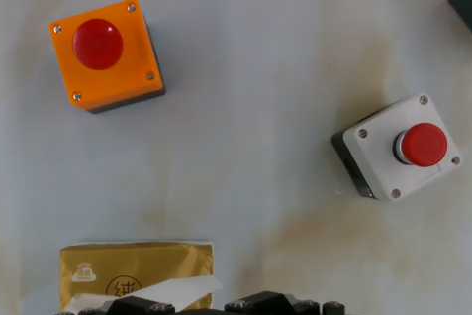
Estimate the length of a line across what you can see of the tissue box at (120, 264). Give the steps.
Actual size ≈ 13.7 cm
Edge pixels: (60, 279), (209, 243)
Size in the image = √((209 - 60)² + (279 - 243)²) = 153 px
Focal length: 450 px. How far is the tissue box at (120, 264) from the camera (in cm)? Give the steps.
Depth = focal length × actual size / size in the image = 450 × 13.7 / 153 = 40.3 cm
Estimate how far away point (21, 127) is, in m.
0.445
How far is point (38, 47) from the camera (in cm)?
44.4
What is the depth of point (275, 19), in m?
0.446
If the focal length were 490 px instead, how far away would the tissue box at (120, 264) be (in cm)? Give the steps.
Depth = focal length × actual size / size in the image = 490 × 13.7 / 153 = 43.9 cm
